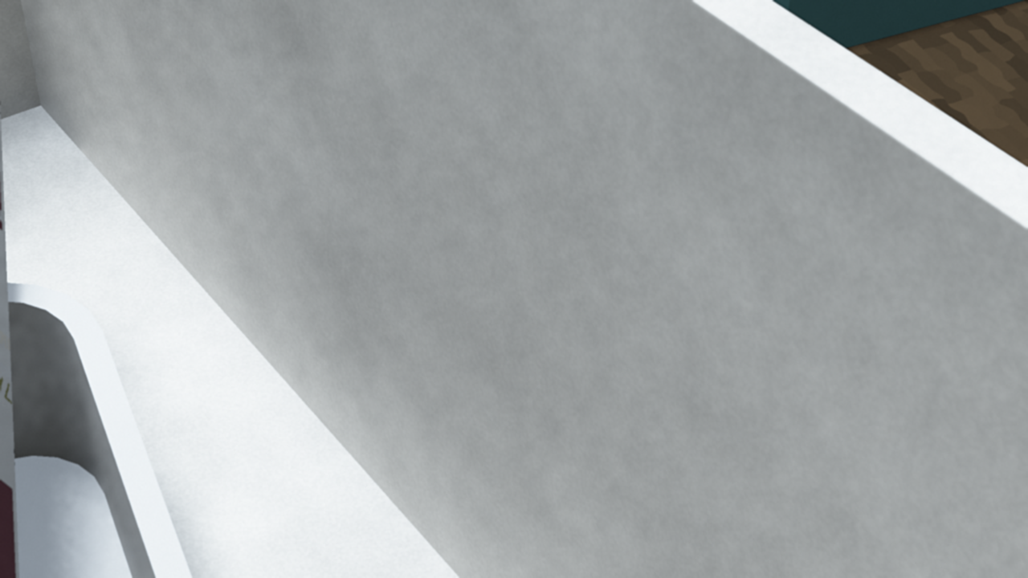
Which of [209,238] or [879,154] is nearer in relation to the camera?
[879,154]

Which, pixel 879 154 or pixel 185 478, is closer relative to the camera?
pixel 879 154

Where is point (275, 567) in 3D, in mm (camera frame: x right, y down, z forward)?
(-50, 59, 360)

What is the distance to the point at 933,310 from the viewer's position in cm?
20.4

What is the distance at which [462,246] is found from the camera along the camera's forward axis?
0.983 feet

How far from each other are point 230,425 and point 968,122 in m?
1.30

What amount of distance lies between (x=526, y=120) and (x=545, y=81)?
1.1 centimetres

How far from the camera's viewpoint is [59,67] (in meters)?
0.45

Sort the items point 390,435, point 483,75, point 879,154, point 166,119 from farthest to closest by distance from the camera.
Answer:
point 166,119 → point 390,435 → point 483,75 → point 879,154

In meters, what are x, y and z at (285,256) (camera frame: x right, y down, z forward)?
(-0.050, -0.007, 0.371)

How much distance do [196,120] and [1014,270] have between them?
0.771 ft

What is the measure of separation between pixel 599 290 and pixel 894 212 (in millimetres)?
72

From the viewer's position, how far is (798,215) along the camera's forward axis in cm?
21.8

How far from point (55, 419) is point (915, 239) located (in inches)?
8.86

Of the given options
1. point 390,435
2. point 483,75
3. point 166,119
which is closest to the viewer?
point 483,75

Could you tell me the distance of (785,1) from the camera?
1594 millimetres

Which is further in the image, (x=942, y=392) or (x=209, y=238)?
(x=209, y=238)

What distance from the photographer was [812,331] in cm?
22.5

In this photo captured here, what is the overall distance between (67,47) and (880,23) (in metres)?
1.32

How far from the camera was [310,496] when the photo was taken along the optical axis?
1.231 feet

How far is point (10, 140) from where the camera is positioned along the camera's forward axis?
47.0cm

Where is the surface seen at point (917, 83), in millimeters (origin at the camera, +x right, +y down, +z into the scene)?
(384, -195, 1625)

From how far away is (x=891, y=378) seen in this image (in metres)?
0.21
